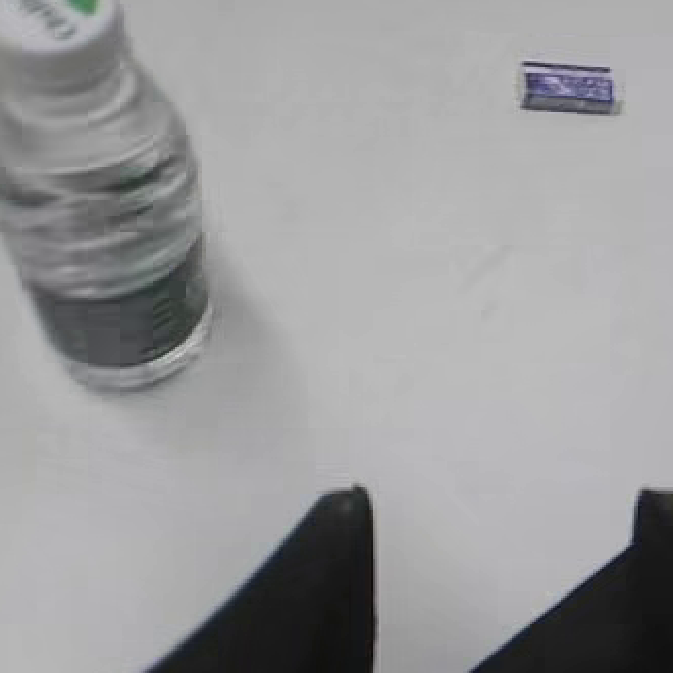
(1) Teleop check — nudging the hand 29 centimetres forward, would it still be short of the bottle near (86, 158)?
Solution: no
(2) The bottle near (86, 158), relative to the gripper: left side or right side?
Solution: left
